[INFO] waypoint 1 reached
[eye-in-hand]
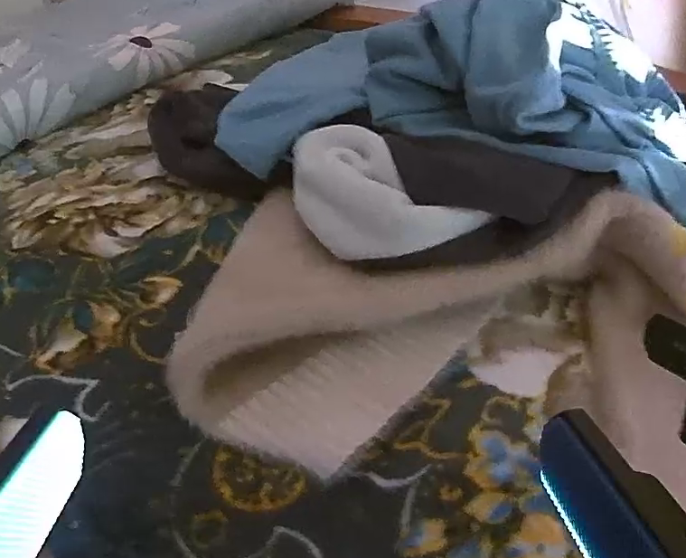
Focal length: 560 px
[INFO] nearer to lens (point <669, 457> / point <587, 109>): Point <669, 457>.
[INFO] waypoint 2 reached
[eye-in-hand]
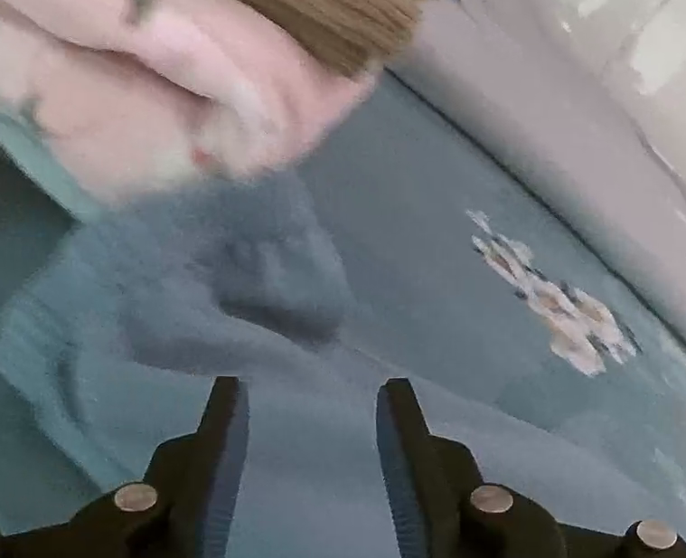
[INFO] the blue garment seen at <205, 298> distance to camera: 18 centimeters.
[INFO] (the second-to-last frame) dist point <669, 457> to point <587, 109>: 20 centimeters.
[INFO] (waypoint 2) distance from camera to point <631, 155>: 99 centimeters.
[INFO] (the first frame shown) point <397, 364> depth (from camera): 27 centimeters.
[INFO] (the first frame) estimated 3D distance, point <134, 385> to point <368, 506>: 14 centimeters.
